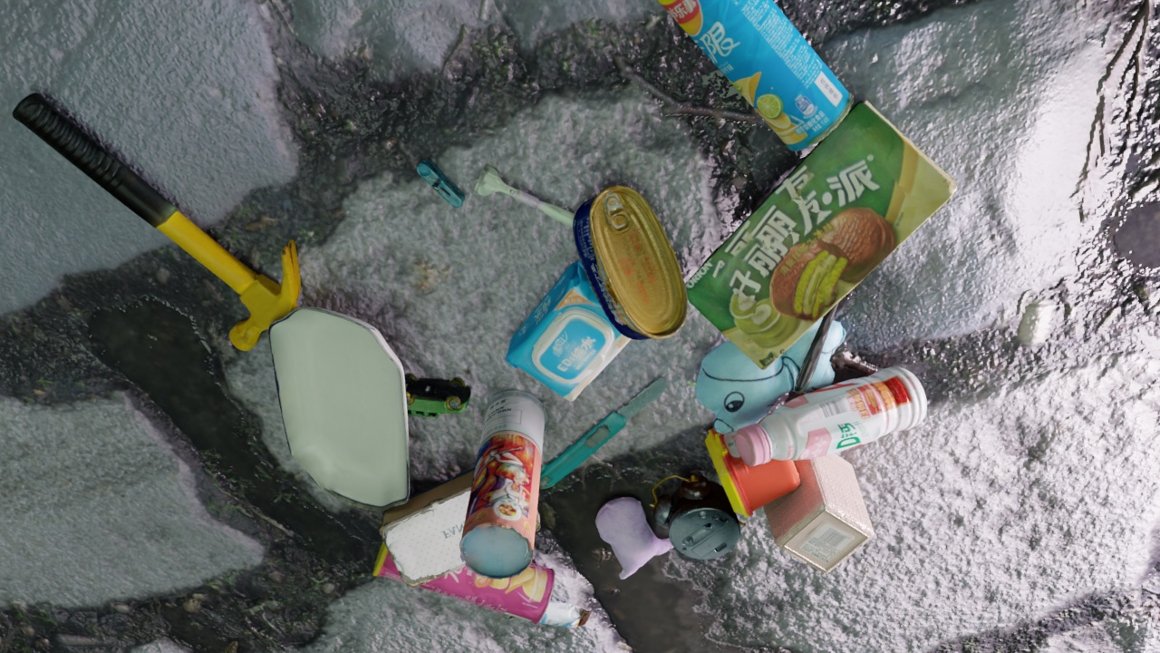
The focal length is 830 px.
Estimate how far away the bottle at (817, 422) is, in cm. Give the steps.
Edges: (732, 453), (924, 389)
Actual span ≈ 20.8 cm
Span in pixels = √((924 − 732)² + (453 − 389)²) = 202 px
Distance from the camera = focal length × actual span / span in pixels = 830 × 20.8 / 202 = 85.5 cm
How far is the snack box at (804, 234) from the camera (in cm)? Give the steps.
Edges: (912, 142), (722, 333)
Actual span ≈ 25.0 cm
Span in pixels = √((912 − 722)² + (333 − 142)²) = 269 px
Distance from the camera = focal length × actual span / span in pixels = 830 × 25.0 / 269 = 77.1 cm
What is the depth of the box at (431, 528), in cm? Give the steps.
Edges: (380, 533), (470, 490)
Actual span ≈ 11.2 cm
Span in pixels = √((470 − 380)² + (533 − 490)²) = 100 px
Distance from the camera = focal length × actual span / span in pixels = 830 × 11.2 / 100 = 93.0 cm
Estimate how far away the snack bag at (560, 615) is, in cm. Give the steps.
Edges: (541, 613), (588, 620)
Actual span ≈ 6.1 cm
Span in pixels = √((588 − 541)² + (620 − 613)²) = 48 px
Distance from the camera = focal length × actual span / span in pixels = 830 × 6.1 / 48 = 105.5 cm
